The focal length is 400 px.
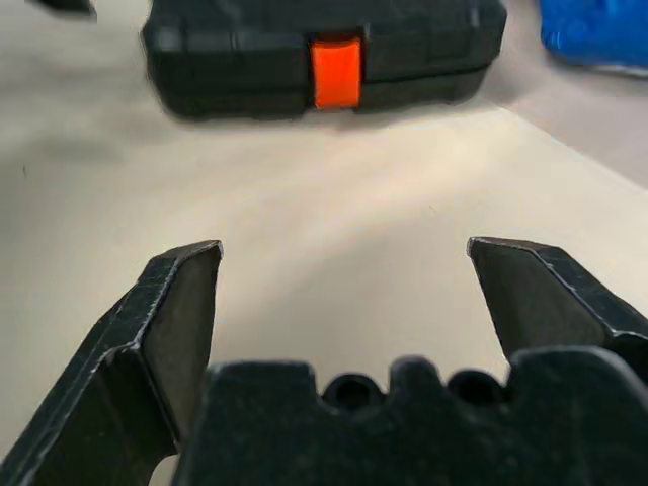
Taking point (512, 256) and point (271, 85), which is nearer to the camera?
point (512, 256)

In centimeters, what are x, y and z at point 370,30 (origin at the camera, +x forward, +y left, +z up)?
(22.9, -2.9, 12.3)

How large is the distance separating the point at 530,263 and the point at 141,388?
0.070 m

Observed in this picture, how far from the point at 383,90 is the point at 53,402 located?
239mm

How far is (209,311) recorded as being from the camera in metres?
0.092

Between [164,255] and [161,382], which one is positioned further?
[164,255]

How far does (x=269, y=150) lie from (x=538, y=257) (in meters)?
0.202

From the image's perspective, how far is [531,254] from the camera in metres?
0.074

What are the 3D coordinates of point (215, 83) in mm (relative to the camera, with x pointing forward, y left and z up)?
(238, 62, 96)

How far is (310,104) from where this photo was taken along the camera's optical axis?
0.258 meters

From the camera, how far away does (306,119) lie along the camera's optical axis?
26.7 centimetres

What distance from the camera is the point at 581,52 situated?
0.273 m

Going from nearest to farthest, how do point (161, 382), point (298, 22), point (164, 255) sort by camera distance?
point (161, 382) < point (164, 255) < point (298, 22)

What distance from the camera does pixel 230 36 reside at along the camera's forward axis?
230 millimetres

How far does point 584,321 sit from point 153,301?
0.067 m

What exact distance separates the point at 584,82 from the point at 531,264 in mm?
273

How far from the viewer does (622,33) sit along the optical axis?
10.20 inches

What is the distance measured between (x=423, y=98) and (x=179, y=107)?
15.7 cm

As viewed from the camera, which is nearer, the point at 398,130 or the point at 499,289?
the point at 499,289

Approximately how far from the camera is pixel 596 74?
28.1 centimetres

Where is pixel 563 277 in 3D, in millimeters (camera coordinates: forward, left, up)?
(66, -41, -6)

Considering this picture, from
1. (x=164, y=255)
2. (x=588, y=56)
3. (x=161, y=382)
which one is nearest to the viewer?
(x=161, y=382)

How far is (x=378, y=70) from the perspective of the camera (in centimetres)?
23.5
